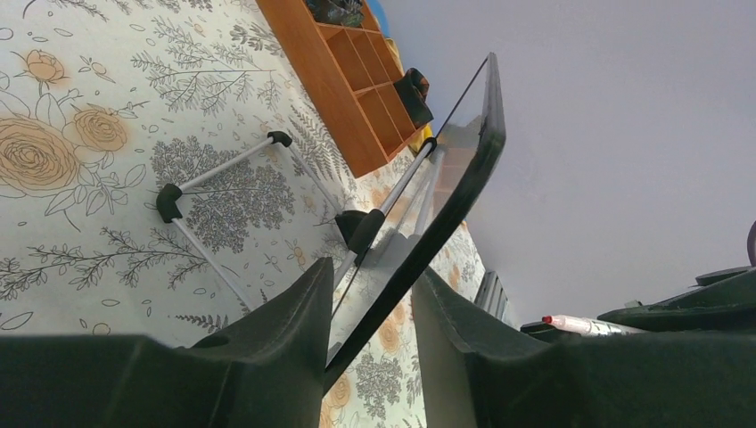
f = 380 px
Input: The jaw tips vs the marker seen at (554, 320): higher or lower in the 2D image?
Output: higher
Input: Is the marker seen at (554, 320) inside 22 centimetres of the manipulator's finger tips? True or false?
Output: true
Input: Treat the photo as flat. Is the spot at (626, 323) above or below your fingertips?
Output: below
